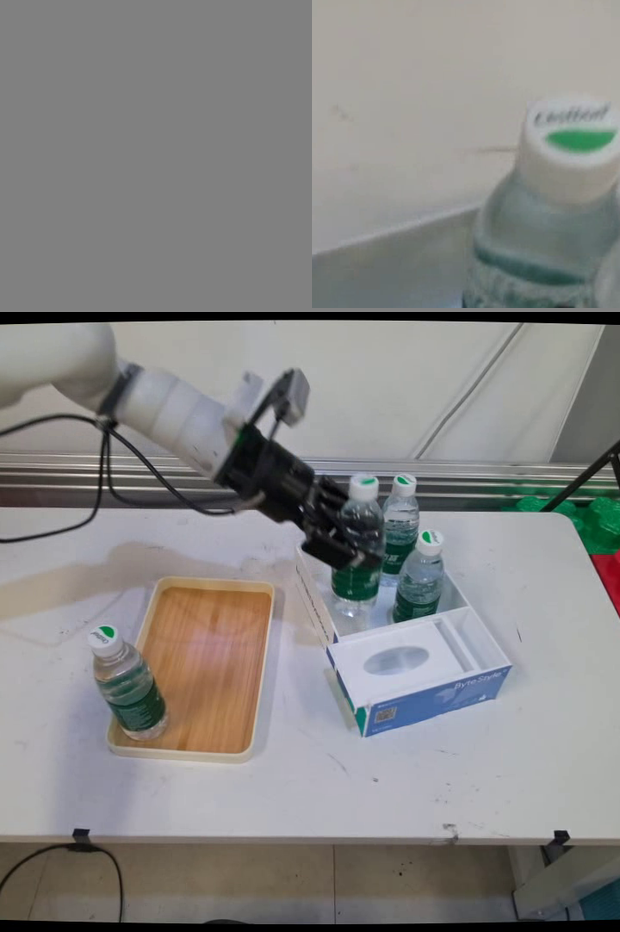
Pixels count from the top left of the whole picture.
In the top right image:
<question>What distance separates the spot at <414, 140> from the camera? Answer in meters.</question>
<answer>Approx. 0.500 m.</answer>
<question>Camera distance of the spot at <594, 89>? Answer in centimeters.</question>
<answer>Approx. 53.4 cm.</answer>
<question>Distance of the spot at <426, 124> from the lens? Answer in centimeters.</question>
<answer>Approx. 51.0 cm.</answer>
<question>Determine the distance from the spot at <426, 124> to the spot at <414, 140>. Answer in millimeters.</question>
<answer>Approx. 16 mm.</answer>
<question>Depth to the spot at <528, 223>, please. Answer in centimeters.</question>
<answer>Approx. 25.2 cm.</answer>
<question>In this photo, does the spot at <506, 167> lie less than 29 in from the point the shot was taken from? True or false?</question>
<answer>True.</answer>
